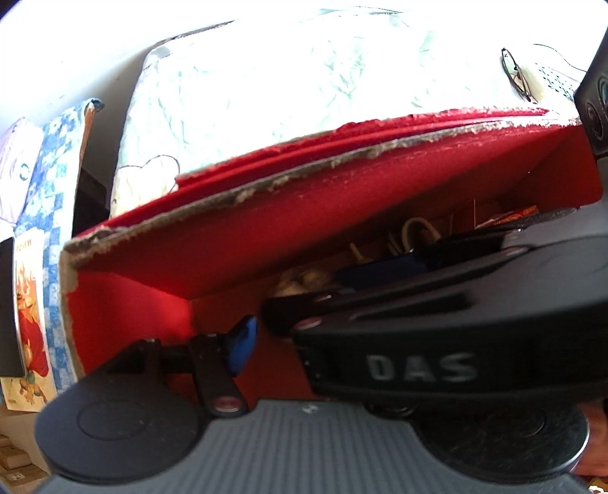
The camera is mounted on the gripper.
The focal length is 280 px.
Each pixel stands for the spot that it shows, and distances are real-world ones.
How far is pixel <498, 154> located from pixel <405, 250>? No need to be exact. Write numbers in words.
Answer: Three inches
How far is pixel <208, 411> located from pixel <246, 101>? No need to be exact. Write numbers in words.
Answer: Eleven inches
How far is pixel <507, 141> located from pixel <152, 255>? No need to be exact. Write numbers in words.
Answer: Seven inches
